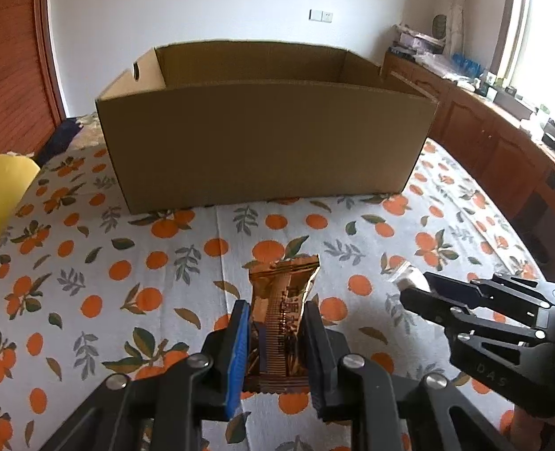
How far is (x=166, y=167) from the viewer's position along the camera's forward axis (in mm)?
212

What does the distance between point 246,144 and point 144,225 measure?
0.397 feet

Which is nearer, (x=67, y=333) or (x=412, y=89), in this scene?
(x=67, y=333)

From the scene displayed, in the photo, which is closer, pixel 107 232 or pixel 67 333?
pixel 67 333

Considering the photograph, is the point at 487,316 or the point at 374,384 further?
the point at 487,316

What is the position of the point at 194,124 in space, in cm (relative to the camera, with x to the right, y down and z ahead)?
(-6.2, -7.6, 19.0)

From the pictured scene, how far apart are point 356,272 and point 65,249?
0.894ft

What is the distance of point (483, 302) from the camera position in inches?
5.91

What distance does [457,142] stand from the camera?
129.9 cm

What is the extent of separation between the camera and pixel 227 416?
0.203 feet

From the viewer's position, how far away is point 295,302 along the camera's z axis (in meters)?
0.11

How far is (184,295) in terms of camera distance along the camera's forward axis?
19.0 cm

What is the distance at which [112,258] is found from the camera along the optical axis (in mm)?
205

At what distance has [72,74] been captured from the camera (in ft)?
4.37

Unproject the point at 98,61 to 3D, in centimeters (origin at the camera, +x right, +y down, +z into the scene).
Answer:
(-125.0, -117.7, 135.2)

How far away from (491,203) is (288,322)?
393 millimetres

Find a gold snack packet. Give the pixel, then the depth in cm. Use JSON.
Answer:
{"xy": [283, 322], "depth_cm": 10.7}

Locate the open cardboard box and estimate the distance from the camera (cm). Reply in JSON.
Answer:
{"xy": [263, 140], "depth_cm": 21.5}

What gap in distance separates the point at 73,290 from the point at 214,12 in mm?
1906
